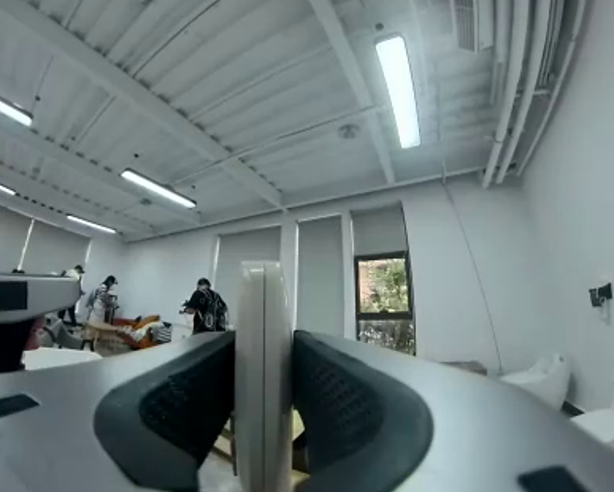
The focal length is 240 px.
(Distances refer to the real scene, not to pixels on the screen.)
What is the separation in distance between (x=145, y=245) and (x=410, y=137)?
6621 mm

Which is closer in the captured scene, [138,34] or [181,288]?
[138,34]

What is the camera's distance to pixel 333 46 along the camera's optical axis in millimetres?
1432

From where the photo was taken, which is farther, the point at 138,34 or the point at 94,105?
the point at 94,105

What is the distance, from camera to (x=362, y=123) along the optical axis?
248.4 centimetres

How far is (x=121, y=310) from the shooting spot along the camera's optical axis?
589.9 centimetres

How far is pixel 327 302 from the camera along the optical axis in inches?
149.34

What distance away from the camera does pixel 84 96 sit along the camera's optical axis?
63.82 inches

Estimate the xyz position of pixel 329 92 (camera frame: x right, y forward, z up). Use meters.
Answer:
(0.259, 2.058, 1.463)

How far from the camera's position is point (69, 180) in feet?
10.437

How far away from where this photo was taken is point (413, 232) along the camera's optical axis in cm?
336.5

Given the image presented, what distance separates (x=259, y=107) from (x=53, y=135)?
122.77 inches

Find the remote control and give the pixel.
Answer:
(262, 294)

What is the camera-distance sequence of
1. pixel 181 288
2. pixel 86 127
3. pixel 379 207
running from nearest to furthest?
pixel 86 127 → pixel 379 207 → pixel 181 288

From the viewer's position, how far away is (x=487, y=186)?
294.5cm

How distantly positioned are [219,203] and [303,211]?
5.521ft

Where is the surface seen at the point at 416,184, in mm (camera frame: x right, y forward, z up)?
(1646, 3429, 867)

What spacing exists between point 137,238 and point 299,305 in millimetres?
5070
